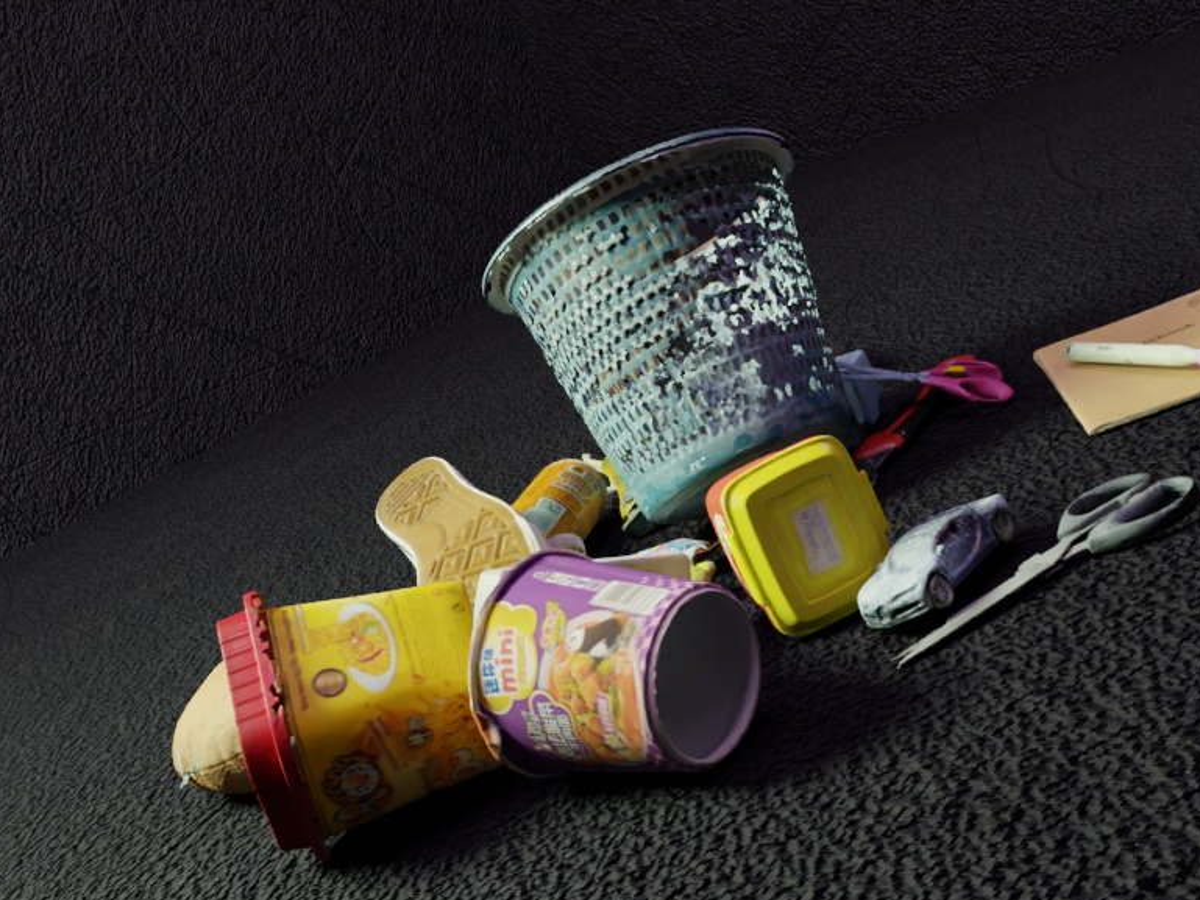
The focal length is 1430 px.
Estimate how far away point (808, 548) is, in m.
0.719
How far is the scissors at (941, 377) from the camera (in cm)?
98.5
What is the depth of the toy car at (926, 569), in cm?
71.4
